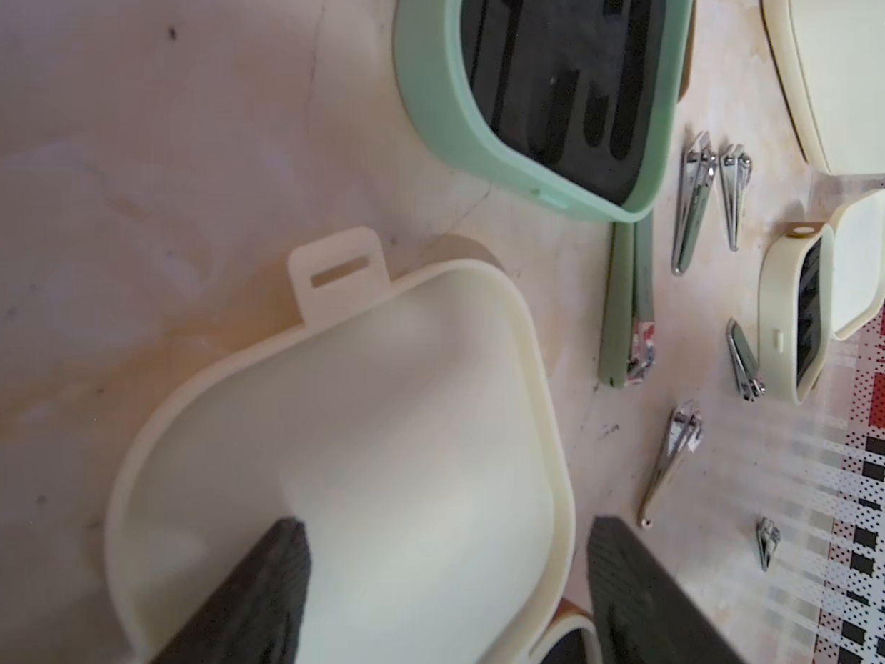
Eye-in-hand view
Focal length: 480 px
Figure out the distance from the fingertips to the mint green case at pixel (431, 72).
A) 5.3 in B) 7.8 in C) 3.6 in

C

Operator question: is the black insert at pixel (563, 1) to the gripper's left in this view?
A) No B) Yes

A

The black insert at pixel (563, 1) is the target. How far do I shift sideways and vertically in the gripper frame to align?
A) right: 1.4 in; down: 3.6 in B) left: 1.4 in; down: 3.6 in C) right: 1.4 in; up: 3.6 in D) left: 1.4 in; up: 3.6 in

C

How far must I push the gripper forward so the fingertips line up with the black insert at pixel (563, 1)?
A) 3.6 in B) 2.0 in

A

